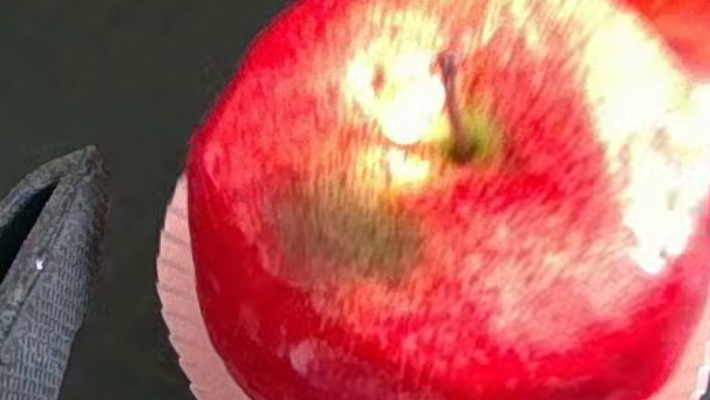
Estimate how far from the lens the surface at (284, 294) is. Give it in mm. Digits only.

98

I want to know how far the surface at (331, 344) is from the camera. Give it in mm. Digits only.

96

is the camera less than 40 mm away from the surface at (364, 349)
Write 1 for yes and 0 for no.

0

